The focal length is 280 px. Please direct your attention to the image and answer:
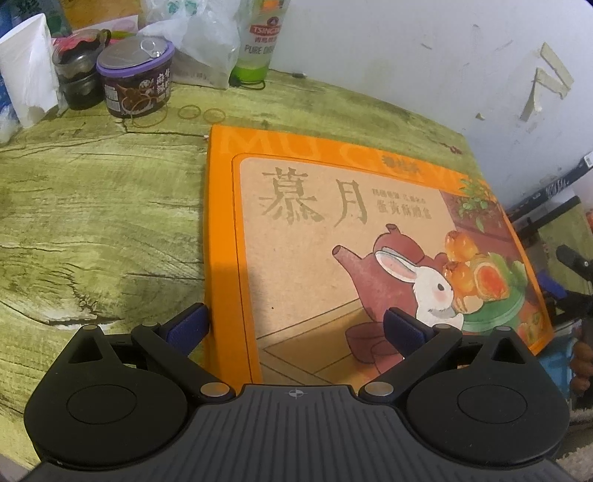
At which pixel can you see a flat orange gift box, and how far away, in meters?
[334, 241], 0.178 meters

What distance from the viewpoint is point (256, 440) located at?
4.5cm

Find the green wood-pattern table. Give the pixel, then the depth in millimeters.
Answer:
(93, 222), 218 millimeters

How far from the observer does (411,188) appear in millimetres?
236

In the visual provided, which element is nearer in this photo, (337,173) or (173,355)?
(173,355)

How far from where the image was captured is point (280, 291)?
0.149 meters

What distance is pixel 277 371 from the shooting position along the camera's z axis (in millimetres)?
126

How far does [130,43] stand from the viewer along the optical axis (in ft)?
0.758

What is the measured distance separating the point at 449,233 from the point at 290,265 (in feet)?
0.522

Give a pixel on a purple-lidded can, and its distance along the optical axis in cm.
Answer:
(136, 76), 23.0 cm

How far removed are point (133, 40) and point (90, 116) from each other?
114mm

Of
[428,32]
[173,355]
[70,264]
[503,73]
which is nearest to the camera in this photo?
[173,355]

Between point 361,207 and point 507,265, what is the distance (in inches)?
7.58

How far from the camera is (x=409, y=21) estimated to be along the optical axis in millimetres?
300

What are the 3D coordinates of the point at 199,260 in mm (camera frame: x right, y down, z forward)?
(-87, 15, 239)

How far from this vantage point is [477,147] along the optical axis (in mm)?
548

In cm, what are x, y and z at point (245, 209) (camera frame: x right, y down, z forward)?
(-3.2, -2.1, 16.7)

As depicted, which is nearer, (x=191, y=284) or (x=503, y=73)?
(x=191, y=284)

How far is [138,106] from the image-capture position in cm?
27.0

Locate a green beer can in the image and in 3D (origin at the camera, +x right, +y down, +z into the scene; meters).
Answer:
(260, 42), at (-0.049, -0.267, 0.296)

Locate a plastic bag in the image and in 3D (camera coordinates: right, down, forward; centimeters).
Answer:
(200,42), at (-11.7, -24.3, 25.5)

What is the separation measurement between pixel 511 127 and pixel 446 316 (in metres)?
0.594

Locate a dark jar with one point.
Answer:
(79, 71)
